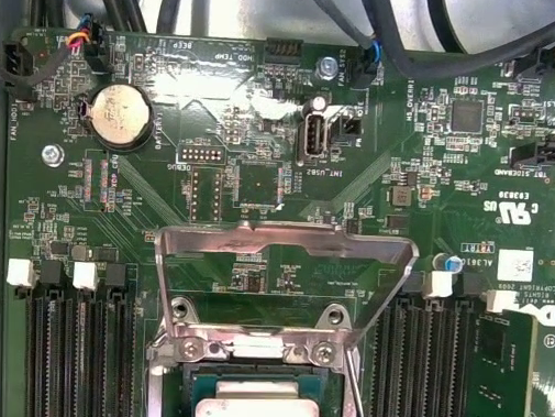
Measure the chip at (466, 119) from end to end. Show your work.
True span ≈ 1.1 cm
Edge pixels: (466, 132), (468, 101)
Span in pixels = √((468 − 466)² + (132 − 101)²) = 31 px
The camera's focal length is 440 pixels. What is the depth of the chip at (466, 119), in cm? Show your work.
Distance from the camera = focal length × true span / span in pixels = 440 × 1.1 / 31 = 15.6 cm
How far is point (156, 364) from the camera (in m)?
0.155
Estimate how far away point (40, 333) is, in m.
0.153
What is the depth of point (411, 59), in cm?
13.8
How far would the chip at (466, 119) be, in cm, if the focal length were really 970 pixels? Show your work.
Distance from the camera = focal length × true span / span in pixels = 970 × 1.1 / 31 = 34.4 cm
